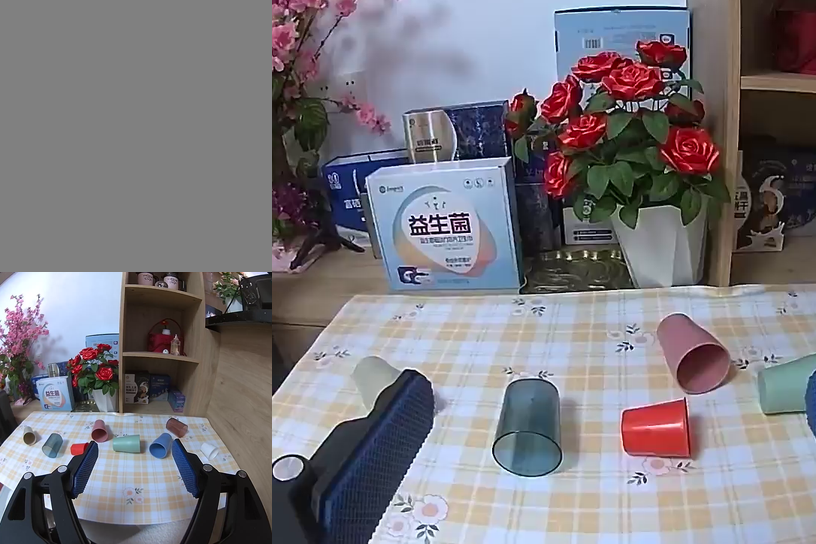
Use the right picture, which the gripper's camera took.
The scene depth at the rose pot seen at (662, 235) is 687 millimetres.
The rose pot seen at (662, 235) and the spot at pixel (807, 164) sit about 444 millimetres from each other.
The vector from the spot at pixel (410, 65) to the spot at pixel (719, 431) has a length of 973 millimetres.
The spot at pixel (295, 405) appears at a camera distance of 564 millimetres.
The spot at pixel (289, 71) is at a depth of 880 millimetres.
Looking at the spot at pixel (807, 164) and the spot at pixel (624, 494), the camera sits closer to the spot at pixel (624, 494).
